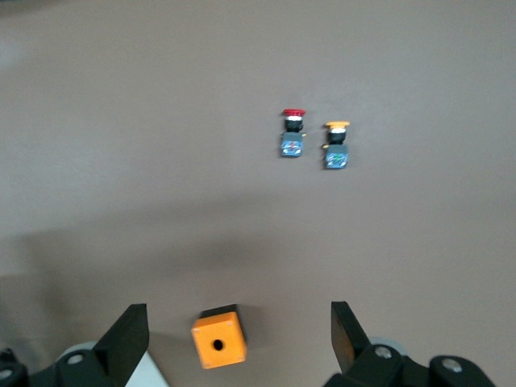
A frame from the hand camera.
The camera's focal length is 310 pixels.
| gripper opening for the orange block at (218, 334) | 3.2 in |
